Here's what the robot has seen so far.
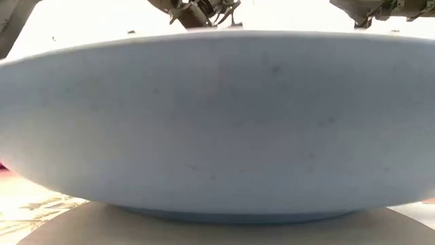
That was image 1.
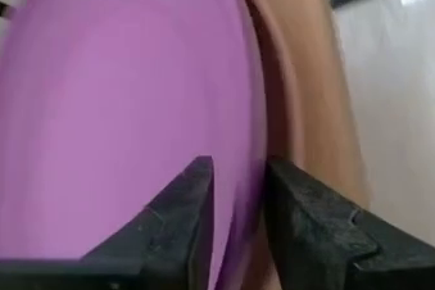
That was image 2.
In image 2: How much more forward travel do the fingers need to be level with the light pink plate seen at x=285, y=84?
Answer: roughly 3.2 cm
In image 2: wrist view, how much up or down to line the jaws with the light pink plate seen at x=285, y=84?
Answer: up by 1.7 cm
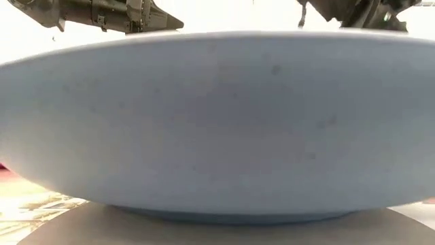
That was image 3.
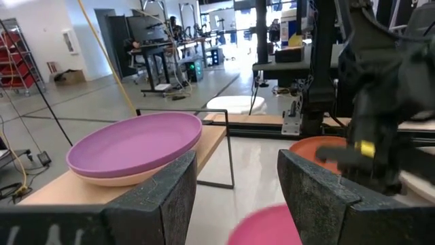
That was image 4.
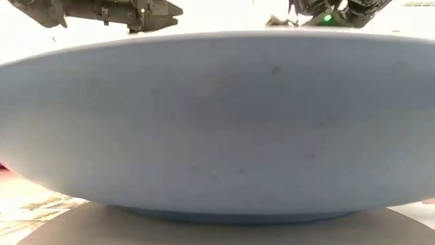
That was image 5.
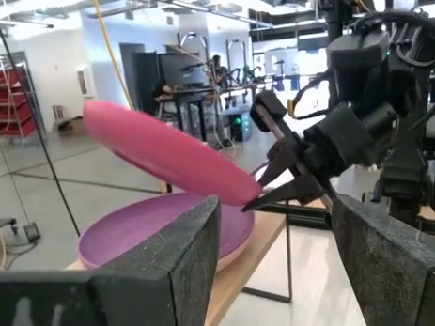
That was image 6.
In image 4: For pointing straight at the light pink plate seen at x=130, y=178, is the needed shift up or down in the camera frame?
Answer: down
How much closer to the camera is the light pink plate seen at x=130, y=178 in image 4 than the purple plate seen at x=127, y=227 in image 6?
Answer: 12.7 cm
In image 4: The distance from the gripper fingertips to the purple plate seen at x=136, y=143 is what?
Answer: roughly 28.8 cm
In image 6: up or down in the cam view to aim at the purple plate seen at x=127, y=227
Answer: down
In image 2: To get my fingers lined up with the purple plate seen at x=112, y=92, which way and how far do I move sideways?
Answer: left by 5.1 cm
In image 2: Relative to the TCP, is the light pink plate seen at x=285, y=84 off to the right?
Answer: yes
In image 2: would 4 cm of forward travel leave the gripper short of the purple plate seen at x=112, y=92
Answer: yes
